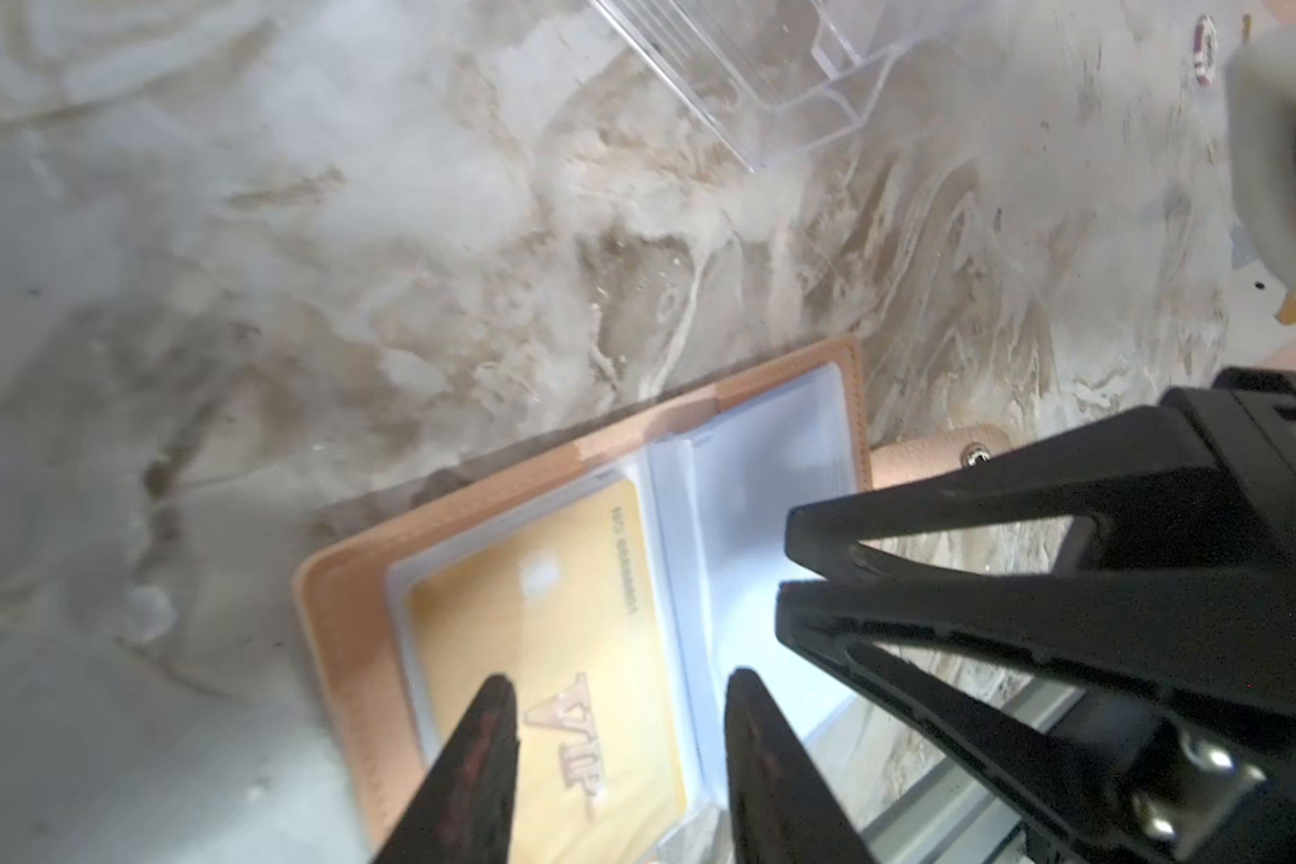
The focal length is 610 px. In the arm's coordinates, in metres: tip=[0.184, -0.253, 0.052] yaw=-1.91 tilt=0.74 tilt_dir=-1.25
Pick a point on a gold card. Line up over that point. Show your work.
Gold card: at (538, 612)
Going straight down, the gripper lands at: (503, 623)
Gap right in the image ≈ 0.008 m
Gap up in the image ≈ 0.001 m
Image right, in the arm's axes = (cos(yaw), sin(yaw)) = (cos(-1.91), sin(-1.91)) = (-0.333, -0.943)
Image up, in the arm's axes = (-sin(yaw), cos(yaw)) = (0.943, -0.333)
Move = gap right × image right + gap up × image up = 0.008 × (-0.333, -0.943) + 0.001 × (0.943, -0.333) = (-0.002, -0.008) m
New position = tip + move = (0.184, -0.253) + (-0.002, -0.008) = (0.182, -0.261) m
Distance to move = √((-0.002)² + (-0.008)²) = 0.008 m
Lined up before moving (within 0.02 m)? 0.008 < 0.02, so yes
